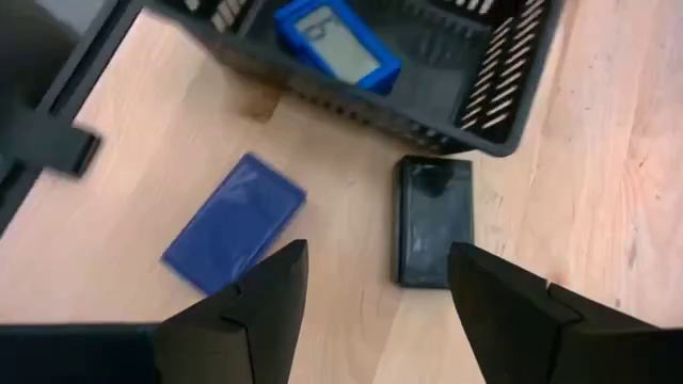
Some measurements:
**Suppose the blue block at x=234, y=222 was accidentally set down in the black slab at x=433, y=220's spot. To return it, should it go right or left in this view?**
left

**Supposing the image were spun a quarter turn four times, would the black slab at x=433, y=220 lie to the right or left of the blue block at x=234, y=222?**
right

